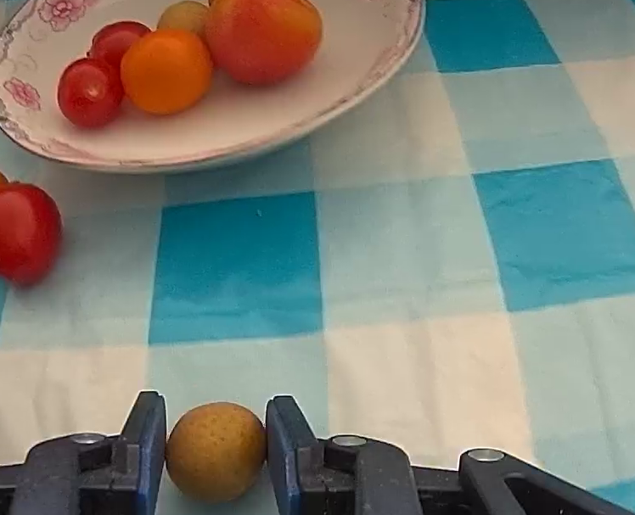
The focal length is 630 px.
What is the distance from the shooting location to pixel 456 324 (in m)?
0.188

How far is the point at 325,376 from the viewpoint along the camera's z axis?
0.183 m

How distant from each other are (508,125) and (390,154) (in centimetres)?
4.9

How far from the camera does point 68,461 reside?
0.084 metres

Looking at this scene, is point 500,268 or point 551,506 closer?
point 551,506

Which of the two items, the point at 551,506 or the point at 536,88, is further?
the point at 536,88

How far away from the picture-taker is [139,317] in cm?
20.0

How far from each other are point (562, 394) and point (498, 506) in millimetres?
105

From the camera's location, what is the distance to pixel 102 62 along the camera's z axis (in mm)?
229

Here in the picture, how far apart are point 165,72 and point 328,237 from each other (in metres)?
0.087

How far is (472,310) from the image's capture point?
0.190 meters

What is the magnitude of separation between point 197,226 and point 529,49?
0.539 feet

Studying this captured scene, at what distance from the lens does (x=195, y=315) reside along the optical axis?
0.199 meters

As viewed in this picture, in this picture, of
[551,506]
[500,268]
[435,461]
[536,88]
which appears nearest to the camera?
[551,506]

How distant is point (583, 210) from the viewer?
0.206 meters

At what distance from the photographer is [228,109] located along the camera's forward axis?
0.240 m

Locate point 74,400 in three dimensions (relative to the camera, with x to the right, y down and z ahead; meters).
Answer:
(-0.075, 0.045, 0.183)

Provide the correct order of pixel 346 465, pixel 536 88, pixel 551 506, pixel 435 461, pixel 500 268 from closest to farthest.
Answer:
1. pixel 551 506
2. pixel 346 465
3. pixel 435 461
4. pixel 500 268
5. pixel 536 88

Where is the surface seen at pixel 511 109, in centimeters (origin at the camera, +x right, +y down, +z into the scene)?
(7.8, -5.8, 23.8)

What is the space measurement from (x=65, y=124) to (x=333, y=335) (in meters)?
0.140

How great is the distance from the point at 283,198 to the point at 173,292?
0.051 metres

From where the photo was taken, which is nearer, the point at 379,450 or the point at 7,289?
the point at 379,450

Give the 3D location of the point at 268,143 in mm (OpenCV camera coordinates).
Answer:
(-14, -34, 189)
